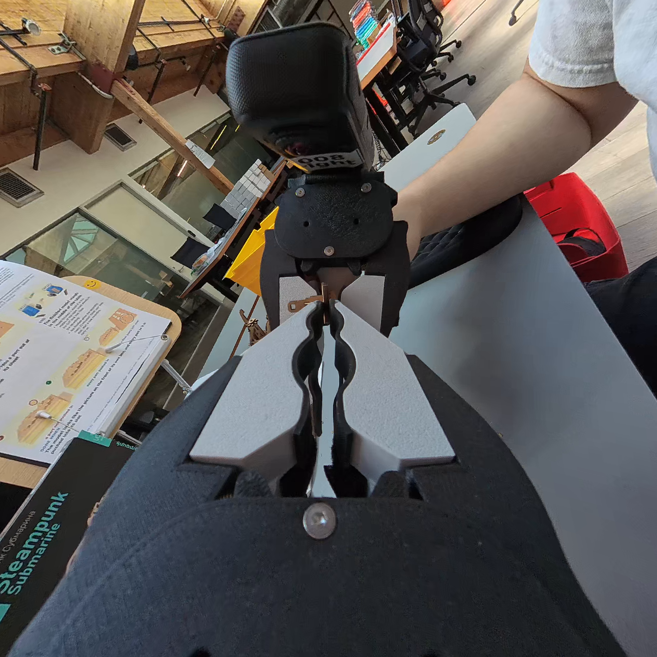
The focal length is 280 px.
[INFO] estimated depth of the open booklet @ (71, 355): 46.5 cm
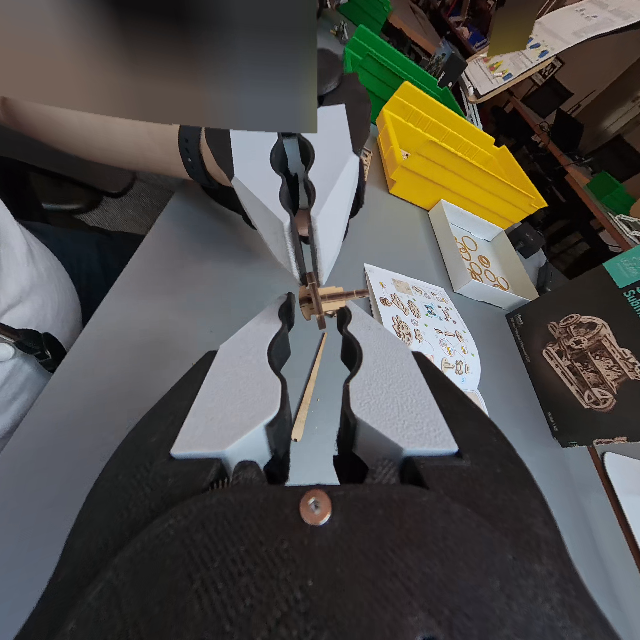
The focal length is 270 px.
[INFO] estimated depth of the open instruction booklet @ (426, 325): 31.8 cm
